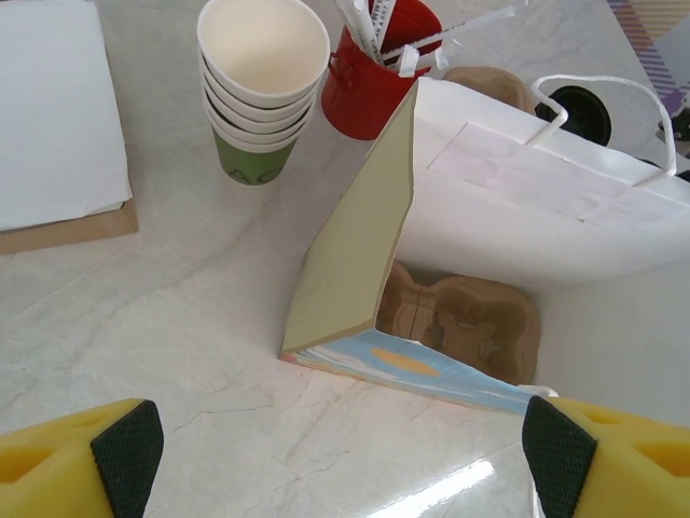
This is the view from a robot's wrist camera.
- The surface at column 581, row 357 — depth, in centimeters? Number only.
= 32.1
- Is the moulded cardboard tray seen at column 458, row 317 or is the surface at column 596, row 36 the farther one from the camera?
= surface at column 596, row 36
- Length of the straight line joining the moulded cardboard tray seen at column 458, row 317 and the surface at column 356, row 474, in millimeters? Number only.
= 174
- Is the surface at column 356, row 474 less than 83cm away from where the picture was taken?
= Yes.
